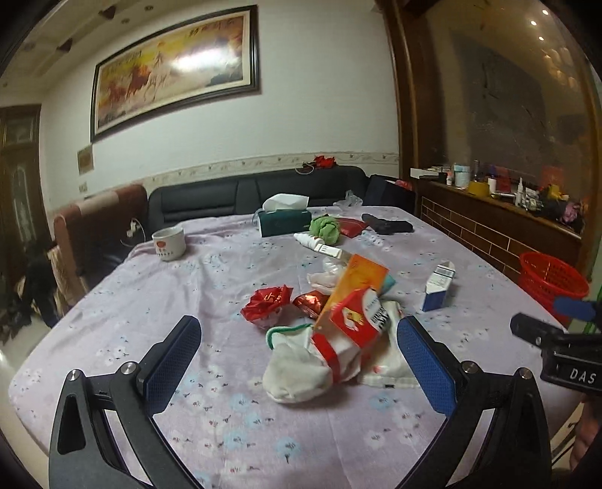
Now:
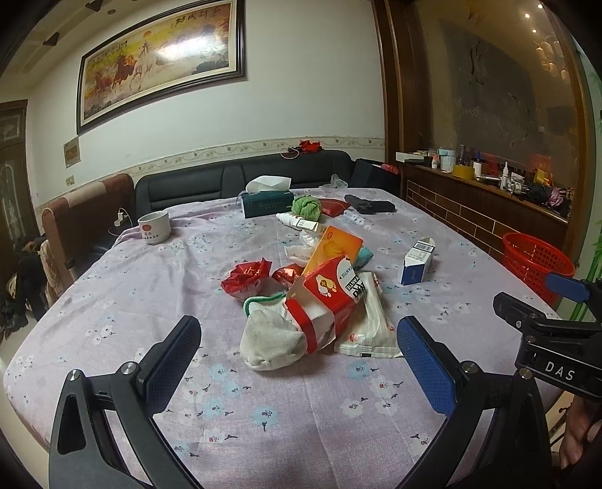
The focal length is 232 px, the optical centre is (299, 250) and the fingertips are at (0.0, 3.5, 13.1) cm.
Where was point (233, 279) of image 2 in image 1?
[254, 307]
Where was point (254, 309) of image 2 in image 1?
[278, 342]
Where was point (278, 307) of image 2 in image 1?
[301, 338]
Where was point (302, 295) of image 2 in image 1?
[328, 328]
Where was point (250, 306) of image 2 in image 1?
[273, 336]
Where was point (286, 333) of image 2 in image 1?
[313, 368]
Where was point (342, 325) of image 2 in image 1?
[366, 356]
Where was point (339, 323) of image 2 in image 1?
[364, 355]
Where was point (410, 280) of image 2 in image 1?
[430, 306]
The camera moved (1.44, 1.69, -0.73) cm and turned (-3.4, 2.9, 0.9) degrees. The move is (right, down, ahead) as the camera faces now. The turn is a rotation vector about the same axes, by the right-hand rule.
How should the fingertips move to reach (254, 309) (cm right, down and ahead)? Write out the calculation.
Match in image 1: (278, 342)
Lens distortion: too large to triangulate
Depth ≈ 21.4 cm
Right of the camera ≈ -4.3 cm
Down from the camera ≈ 5.6 cm
Offset = (right, down, depth) − fingertips = (-4.3, 5.6, 21.4) − (0.0, 3.5, 13.1) = (-4.3, 2.1, 8.3) cm
Between the fingers? no
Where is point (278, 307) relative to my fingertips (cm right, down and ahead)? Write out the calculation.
Match in image 1: (301, 338)
Lens distortion: too large to triangulate
Depth ≈ 24.1 cm
Right of the camera ≈ -2.3 cm
Down from the camera ≈ 6.1 cm
Offset = (right, down, depth) − fingertips = (-2.3, 6.1, 24.1) − (0.0, 3.5, 13.1) = (-2.3, 2.6, 11.0) cm
Between the fingers? no
